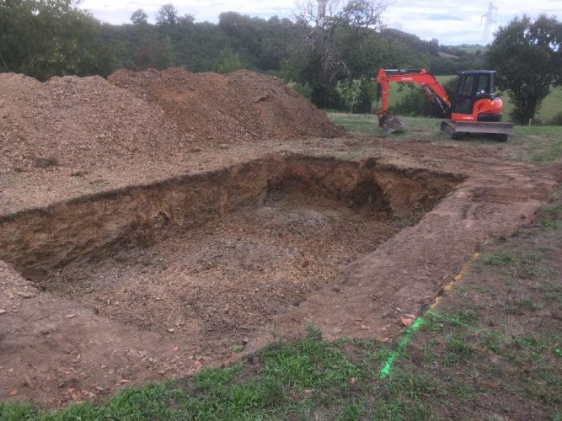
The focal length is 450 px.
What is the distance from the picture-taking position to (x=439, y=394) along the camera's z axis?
10.9 feet

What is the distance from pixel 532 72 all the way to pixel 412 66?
7396 millimetres

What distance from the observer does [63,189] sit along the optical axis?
7491 mm

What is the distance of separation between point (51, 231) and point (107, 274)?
1059mm

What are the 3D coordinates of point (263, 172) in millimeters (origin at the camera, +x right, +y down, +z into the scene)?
(-398, -861, 10123)

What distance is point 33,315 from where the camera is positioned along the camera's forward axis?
4.64 m

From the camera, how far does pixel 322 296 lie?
507 centimetres

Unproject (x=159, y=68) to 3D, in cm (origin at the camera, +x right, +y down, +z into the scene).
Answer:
(-725, -849, 2690)

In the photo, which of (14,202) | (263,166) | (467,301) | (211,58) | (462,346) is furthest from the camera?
(211,58)

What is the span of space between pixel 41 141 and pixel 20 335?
18.4 feet

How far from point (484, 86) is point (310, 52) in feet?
43.8

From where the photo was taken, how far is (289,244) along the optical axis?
332 inches

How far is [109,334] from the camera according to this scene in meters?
4.51

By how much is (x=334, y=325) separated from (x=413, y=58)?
2583 cm

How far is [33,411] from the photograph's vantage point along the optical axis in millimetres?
3345

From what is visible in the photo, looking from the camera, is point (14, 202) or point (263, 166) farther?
point (263, 166)

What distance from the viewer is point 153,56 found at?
2764 cm

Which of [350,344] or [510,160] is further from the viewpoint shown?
[510,160]

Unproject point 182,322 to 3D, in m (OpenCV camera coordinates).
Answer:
(-1.21, 1.37, 5.53)

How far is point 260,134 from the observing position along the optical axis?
1198 centimetres

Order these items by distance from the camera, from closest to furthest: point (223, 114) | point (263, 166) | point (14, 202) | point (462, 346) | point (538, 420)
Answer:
point (538, 420) → point (462, 346) → point (14, 202) → point (263, 166) → point (223, 114)

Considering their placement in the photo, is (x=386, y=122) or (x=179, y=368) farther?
(x=386, y=122)

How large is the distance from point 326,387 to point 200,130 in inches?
344
